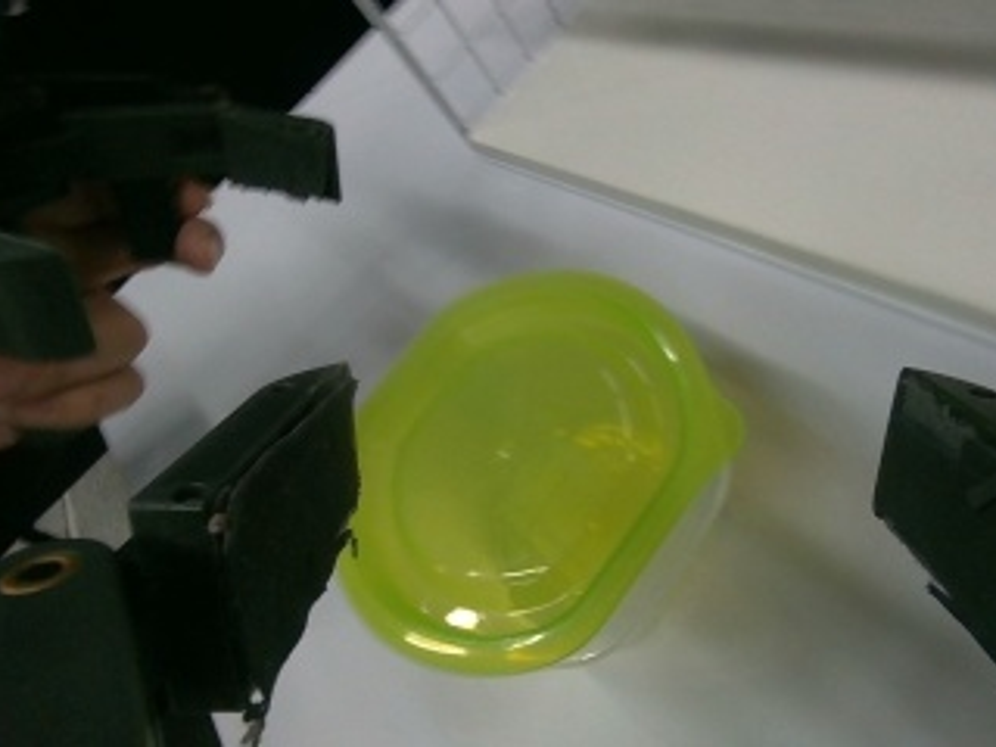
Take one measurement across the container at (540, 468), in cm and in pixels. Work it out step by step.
True size ≈ 9.6 cm
Edge pixels: (420, 660), (639, 295)
Size in the image = √((639 - 420)² + (660 - 295)²) = 426 px
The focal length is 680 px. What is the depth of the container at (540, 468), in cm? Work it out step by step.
Distance from the camera = focal length · true size / size in the image = 680 · 9.6 / 426 = 15.3 cm
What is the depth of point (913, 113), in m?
0.219
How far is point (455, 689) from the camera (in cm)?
20.7
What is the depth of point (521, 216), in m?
0.309
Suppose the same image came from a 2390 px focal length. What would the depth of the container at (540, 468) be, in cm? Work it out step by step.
Distance from the camera = focal length · true size / size in the image = 2390 · 9.6 / 426 = 53.9 cm
